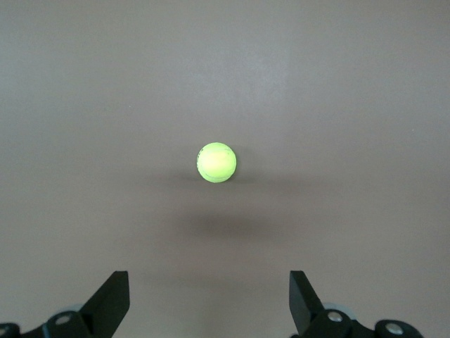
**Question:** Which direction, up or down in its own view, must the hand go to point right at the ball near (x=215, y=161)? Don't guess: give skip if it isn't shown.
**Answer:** The gripper should go up.

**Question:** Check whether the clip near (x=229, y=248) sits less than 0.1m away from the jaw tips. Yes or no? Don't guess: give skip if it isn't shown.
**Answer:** skip

